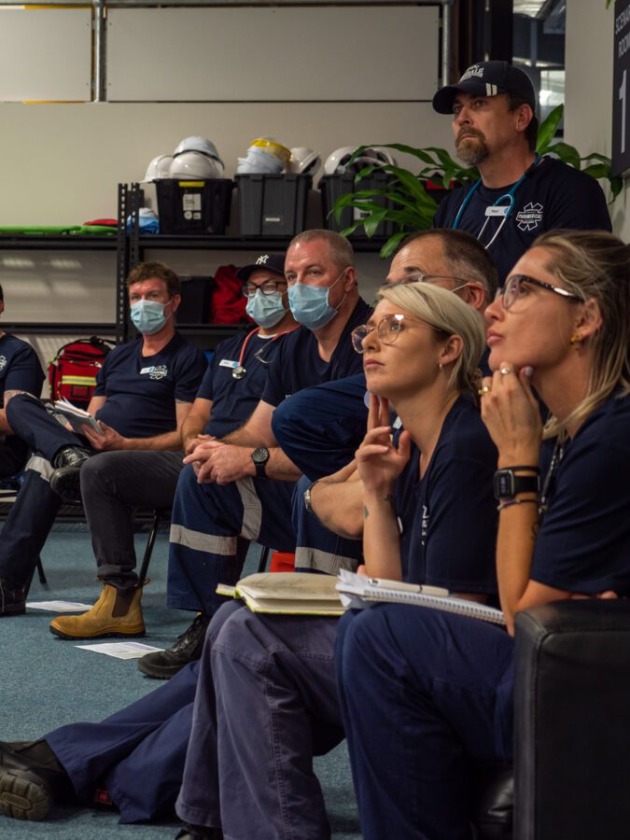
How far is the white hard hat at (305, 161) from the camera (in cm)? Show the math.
Edges: (289, 161), (321, 161)
Real size ~ 18.4 cm
Size in pixels = 321 - 289 = 32 px
Focal length ~ 1190 px
Depth = focal length * real size / size in pixels = 1190 * 18.4 / 32 = 684.2 cm
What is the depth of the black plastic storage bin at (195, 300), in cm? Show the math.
Edges: (195, 276), (195, 325)
Real size ~ 27.5 cm
Size in pixels = 325 - 276 = 49 px
Depth = focal length * real size / size in pixels = 1190 * 27.5 / 49 = 667.9 cm
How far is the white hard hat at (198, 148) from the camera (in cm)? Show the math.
Edges: (173, 152), (222, 161)
Real size ~ 28.6 cm
Size in pixels = sqrt((222 - 173)**2 + (161 - 152)**2) = 50 px
Depth = focal length * real size / size in pixels = 1190 * 28.6 / 50 = 680.7 cm
